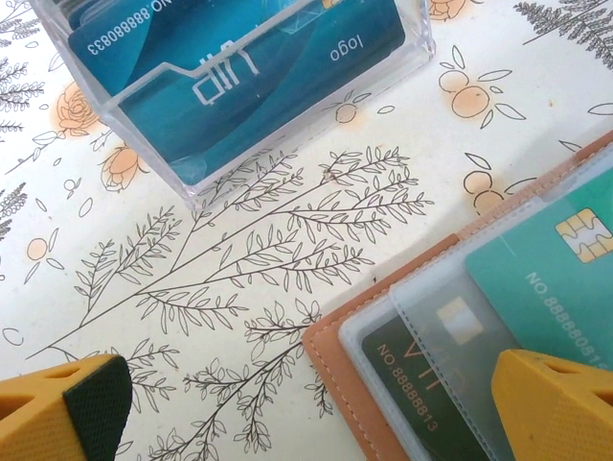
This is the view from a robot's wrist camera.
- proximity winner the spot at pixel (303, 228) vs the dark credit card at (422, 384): The dark credit card at (422, 384).
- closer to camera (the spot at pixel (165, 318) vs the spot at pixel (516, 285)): The spot at pixel (516, 285).
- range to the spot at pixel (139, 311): 0.136 metres.
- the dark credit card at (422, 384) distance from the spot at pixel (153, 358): 0.089 metres.
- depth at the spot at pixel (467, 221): 0.120 metres.
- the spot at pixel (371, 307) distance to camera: 0.113 metres.
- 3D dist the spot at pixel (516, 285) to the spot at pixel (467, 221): 0.029 metres.
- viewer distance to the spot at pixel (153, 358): 0.130 metres.
